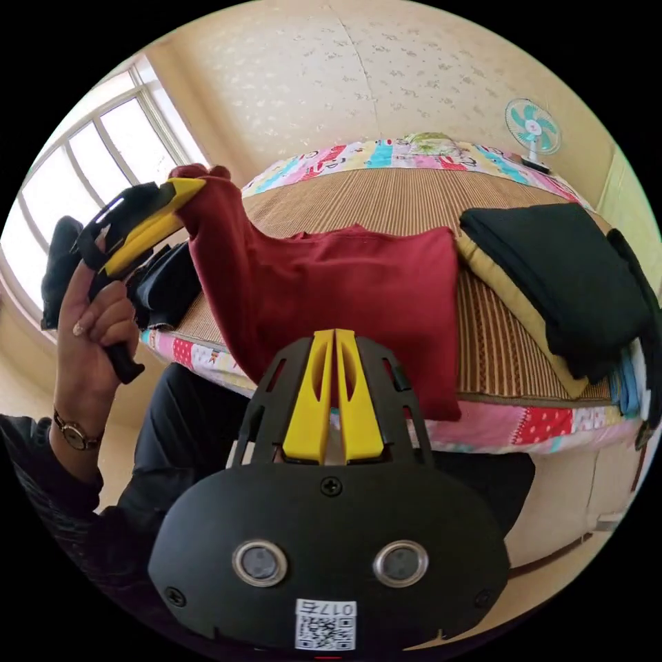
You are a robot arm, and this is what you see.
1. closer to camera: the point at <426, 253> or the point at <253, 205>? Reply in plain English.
Between the point at <426, 253> and the point at <253, 205>, the one more in the foreground is the point at <426, 253>.
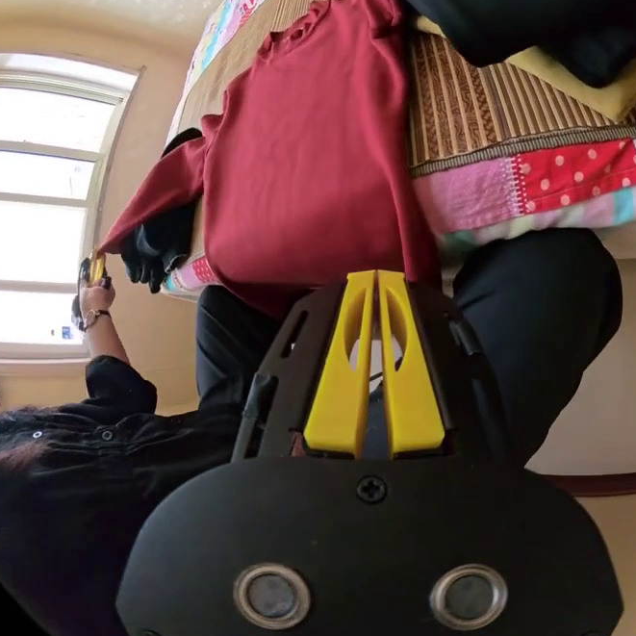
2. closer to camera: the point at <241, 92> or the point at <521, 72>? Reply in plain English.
Between the point at <241, 92> and the point at <521, 72>, the one more in the foreground is the point at <521, 72>.
